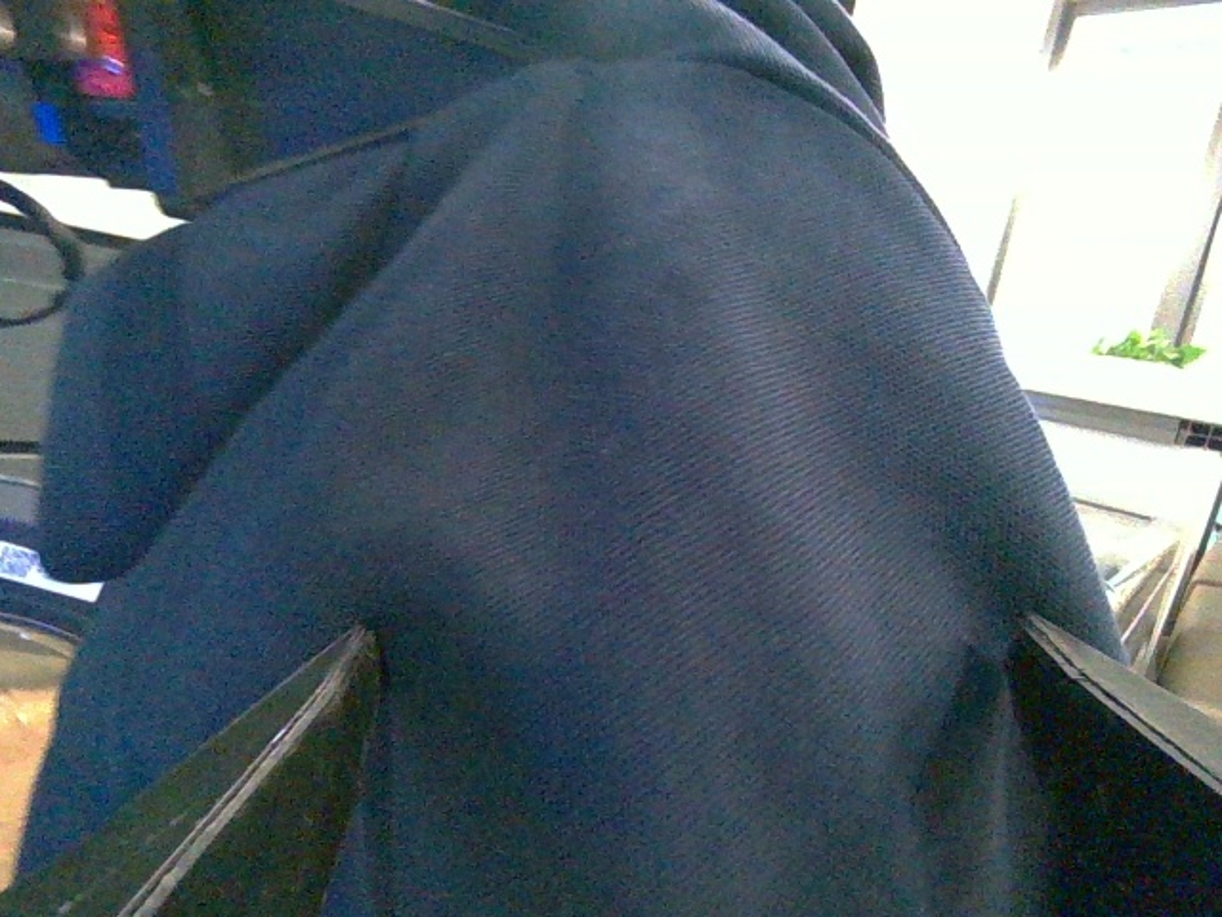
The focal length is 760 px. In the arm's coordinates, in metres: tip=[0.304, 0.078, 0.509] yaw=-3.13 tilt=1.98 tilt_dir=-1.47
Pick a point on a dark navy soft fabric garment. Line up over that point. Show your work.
Dark navy soft fabric garment: at (600, 386)
Going straight down, the gripper lands at: (671, 638)
Error right in the image ≈ -0.016 m
Error up in the image ≈ 0.001 m
Image right, in the arm's axes = (cos(yaw), sin(yaw)) = (cos(-3.13), sin(-3.13)) = (-1.000, -0.012)
Image up, in the arm's axes = (-sin(yaw), cos(yaw)) = (0.012, -1.000)
Move = error right × image right + error up × image up = -0.016 × (-1.000, -0.012) + 0.001 × (0.012, -1.000) = (0.016, -0.001) m
New position = tip + move = (0.304, 0.078) + (0.016, -0.001) = (0.320, 0.077) m
Length of the move = √(0.016² + (-0.001)²) = 0.016 m
Already lined up (within 0.02 m)? 0.016 < 0.02, so yes
